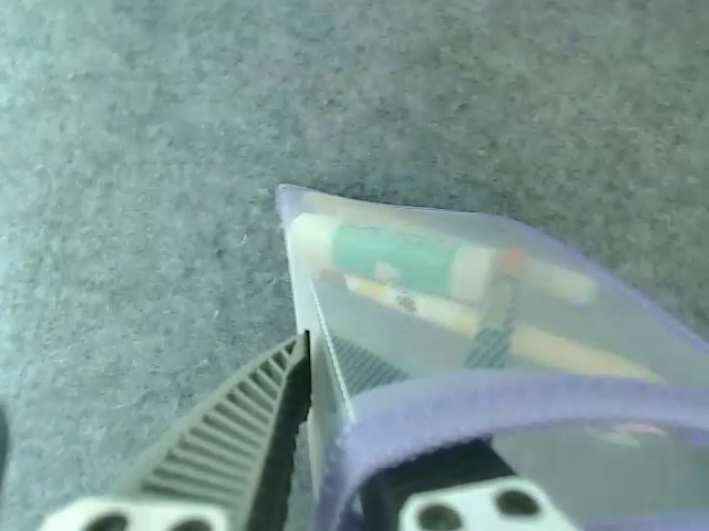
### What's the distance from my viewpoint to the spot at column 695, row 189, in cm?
33.8cm, roughly.

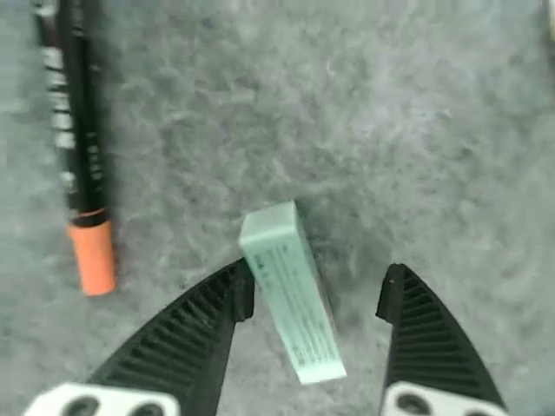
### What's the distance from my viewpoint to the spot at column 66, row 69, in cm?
9.1cm, roughly.

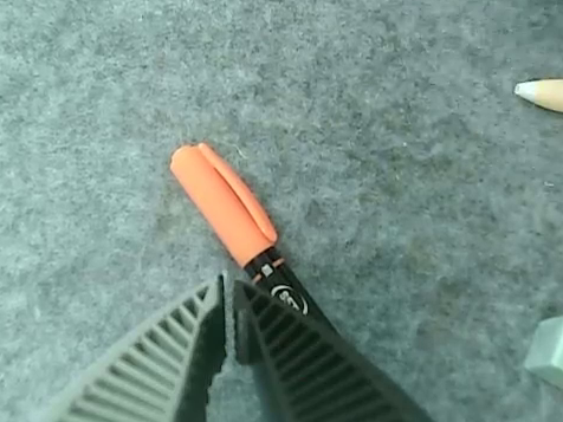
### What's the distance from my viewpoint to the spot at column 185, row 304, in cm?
11.8cm, roughly.

